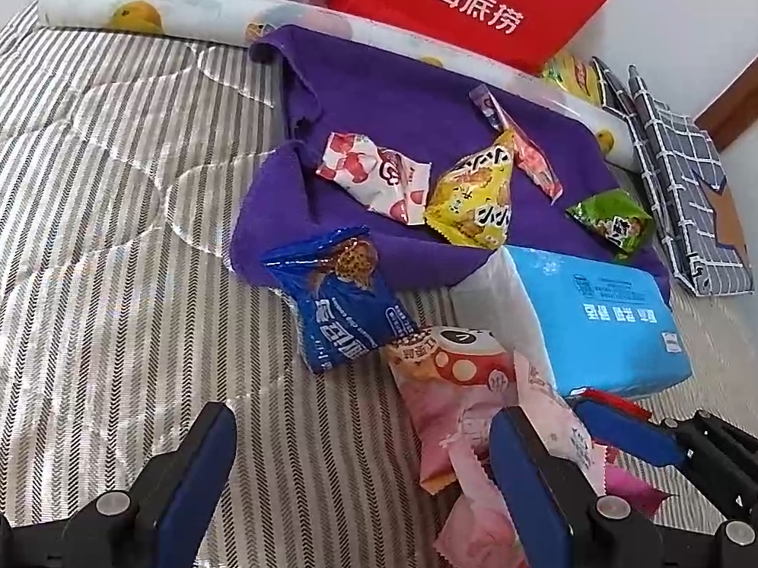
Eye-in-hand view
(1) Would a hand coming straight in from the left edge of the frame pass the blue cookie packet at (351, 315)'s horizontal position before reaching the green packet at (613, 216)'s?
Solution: yes
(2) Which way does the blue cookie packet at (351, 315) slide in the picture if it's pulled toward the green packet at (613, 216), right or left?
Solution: right
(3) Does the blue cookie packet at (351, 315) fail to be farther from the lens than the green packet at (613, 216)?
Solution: yes
